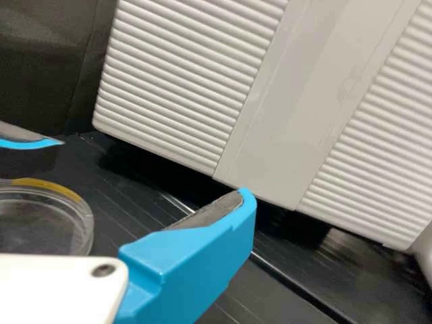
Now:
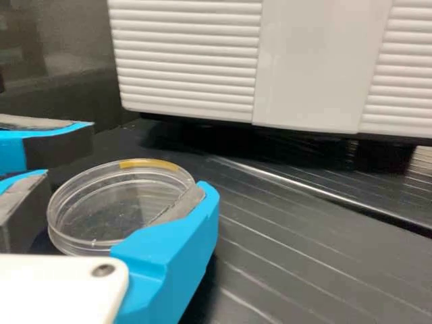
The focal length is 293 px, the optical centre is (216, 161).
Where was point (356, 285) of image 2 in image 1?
out of view
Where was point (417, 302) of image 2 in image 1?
out of view
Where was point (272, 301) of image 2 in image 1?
out of view
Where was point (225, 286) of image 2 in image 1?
out of view
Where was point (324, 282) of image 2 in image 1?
out of view
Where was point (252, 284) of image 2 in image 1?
out of view
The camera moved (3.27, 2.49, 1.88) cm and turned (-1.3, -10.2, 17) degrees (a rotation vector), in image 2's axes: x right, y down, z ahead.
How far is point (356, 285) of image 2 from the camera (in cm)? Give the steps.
Same point in image 1: out of view, so can't triangulate
Estimated depth ≈ 15.3 cm
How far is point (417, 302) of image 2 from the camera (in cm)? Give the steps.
Same point in image 1: out of view, so can't triangulate
Estimated depth ≈ 14.6 cm
